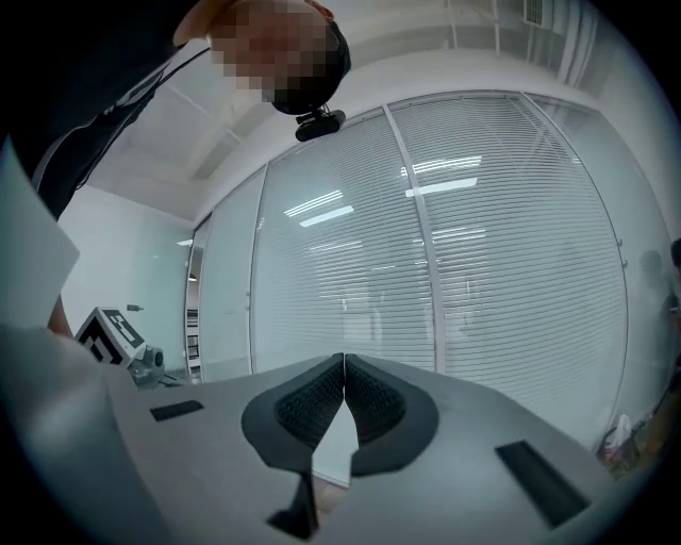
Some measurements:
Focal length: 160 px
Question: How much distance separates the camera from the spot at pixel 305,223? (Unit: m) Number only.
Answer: 0.806

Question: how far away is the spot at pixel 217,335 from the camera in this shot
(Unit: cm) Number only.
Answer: 106.9

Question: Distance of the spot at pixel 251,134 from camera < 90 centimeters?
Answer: nope

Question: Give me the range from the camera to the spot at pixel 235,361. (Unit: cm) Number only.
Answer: 92.5

